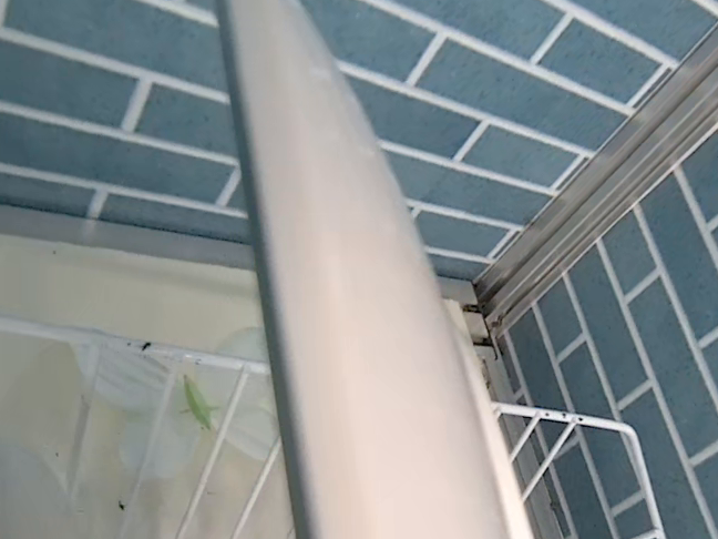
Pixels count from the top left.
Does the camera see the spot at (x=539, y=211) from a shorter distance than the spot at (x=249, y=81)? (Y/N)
N.

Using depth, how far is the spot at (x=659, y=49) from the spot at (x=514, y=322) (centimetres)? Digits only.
24.9

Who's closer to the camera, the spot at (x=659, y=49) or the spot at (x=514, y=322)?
spot at (x=659, y=49)

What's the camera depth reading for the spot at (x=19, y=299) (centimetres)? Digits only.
41.8

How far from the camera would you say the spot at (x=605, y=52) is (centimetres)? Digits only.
45.9

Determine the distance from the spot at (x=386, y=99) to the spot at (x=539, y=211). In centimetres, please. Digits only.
17.4

